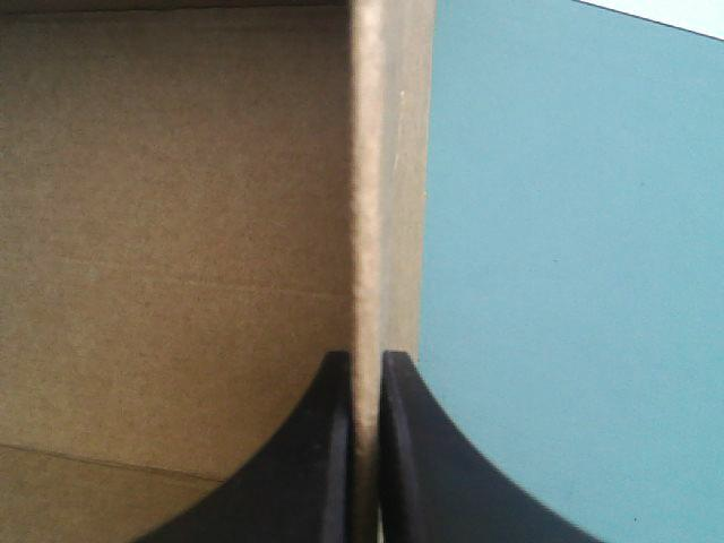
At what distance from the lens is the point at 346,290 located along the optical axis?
0.189 metres

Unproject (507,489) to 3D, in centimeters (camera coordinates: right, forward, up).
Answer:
(1.9, 7.2, -3.1)

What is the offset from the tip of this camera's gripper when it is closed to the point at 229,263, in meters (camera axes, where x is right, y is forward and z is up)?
(-0.047, 0.070, 0.026)

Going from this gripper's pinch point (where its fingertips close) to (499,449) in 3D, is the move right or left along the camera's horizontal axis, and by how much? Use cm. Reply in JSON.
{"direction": "right", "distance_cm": 8.6}

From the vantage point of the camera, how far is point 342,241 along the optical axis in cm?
18.7

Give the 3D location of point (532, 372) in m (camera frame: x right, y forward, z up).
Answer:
(0.112, 0.366, -0.083)

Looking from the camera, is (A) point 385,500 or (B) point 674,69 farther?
(B) point 674,69

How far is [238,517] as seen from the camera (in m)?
0.063

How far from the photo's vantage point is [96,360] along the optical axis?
0.205 m

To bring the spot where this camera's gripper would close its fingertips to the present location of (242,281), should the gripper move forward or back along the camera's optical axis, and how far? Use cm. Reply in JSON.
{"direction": "forward", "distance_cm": 7.1}

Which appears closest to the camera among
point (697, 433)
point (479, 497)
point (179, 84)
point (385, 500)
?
point (479, 497)

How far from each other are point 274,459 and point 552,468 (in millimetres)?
321

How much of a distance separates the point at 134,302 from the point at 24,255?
44mm

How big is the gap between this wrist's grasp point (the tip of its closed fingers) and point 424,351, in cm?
25.4

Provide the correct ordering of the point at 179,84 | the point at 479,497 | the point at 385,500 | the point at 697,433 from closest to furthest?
the point at 479,497
the point at 385,500
the point at 179,84
the point at 697,433

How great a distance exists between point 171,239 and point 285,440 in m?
0.127

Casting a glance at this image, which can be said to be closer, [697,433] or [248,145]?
[248,145]

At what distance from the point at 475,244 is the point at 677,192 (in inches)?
5.86

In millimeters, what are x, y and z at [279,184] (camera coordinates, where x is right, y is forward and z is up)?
(-27, 186, 20)

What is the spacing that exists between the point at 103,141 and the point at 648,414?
0.350 metres

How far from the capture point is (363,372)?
0.095 metres

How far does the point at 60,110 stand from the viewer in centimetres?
19.4

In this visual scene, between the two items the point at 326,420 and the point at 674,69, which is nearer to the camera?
the point at 326,420

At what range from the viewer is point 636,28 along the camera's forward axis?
0.435 m

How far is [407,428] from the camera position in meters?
0.087

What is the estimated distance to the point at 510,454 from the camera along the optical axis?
35.2 centimetres

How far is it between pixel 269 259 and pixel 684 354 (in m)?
0.310
